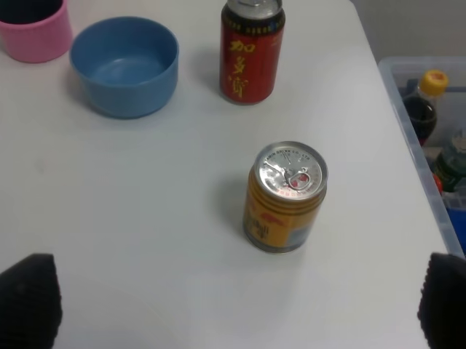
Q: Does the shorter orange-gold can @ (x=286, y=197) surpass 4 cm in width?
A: Yep
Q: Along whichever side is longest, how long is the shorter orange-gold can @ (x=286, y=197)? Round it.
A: Estimated 10 cm.
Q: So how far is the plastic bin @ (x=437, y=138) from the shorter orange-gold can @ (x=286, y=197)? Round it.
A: Somewhere around 44 cm.
